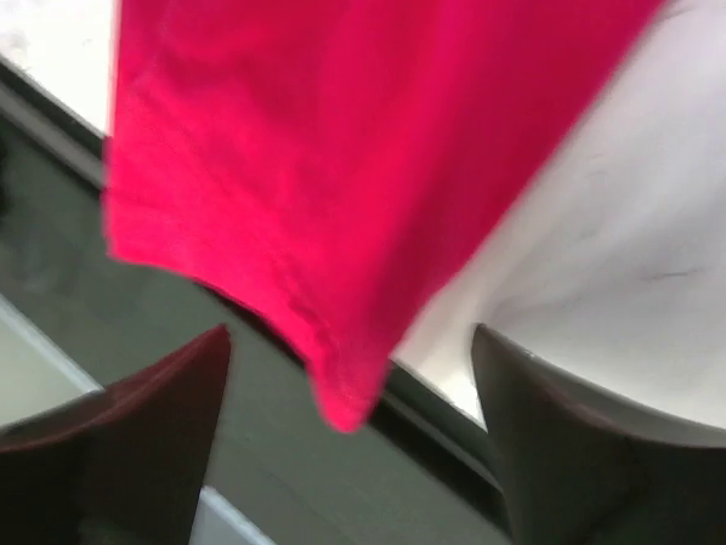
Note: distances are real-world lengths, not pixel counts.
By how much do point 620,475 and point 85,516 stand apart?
76mm

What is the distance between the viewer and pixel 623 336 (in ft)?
0.439

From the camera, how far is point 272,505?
23.6 centimetres

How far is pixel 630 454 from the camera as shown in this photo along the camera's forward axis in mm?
63

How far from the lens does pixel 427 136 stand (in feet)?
0.429

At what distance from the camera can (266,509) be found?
0.240 m

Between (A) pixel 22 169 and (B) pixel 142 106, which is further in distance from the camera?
(A) pixel 22 169

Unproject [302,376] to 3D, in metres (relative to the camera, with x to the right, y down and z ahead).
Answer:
(-0.025, 0.043, 0.196)

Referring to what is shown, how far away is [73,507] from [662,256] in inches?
5.33

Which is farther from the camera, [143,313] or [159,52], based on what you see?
[143,313]

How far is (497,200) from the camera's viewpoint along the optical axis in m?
0.130

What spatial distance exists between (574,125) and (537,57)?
1.9 cm

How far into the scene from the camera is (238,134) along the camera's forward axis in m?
0.155

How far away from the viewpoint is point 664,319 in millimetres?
127

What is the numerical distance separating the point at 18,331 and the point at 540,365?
308 mm

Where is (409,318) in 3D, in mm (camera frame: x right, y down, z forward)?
(15, 15, 154)

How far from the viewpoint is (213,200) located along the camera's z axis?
0.170 m

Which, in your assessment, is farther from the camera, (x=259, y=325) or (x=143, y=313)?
(x=143, y=313)

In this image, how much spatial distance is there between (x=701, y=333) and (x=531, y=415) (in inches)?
2.45

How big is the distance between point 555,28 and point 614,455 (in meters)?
0.094

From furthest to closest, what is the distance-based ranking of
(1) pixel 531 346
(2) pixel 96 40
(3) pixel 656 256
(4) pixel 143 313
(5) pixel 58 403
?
(5) pixel 58 403 > (4) pixel 143 313 > (2) pixel 96 40 > (1) pixel 531 346 > (3) pixel 656 256

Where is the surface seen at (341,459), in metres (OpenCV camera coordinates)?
(-0.009, 0.080, 0.203)

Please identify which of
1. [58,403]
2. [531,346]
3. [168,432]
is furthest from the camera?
[58,403]
